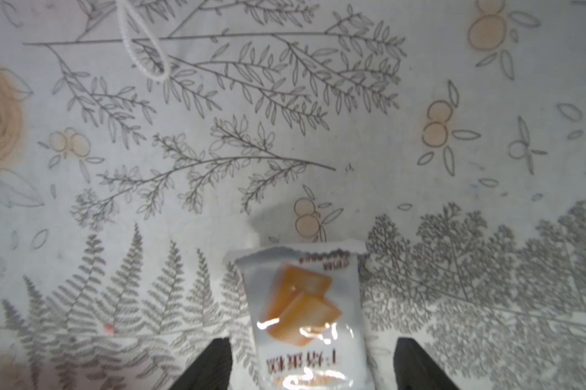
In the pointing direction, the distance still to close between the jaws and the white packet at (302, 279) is 12 millimeters.
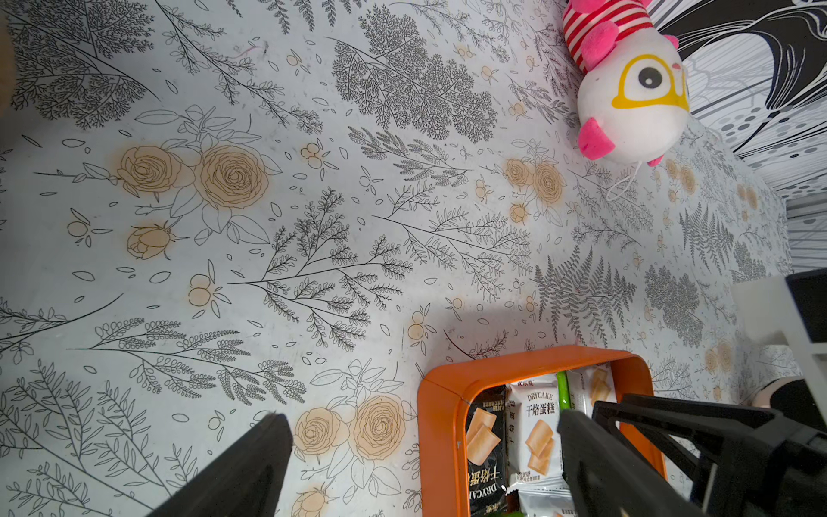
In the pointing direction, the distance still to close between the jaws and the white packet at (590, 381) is 110 millimeters.
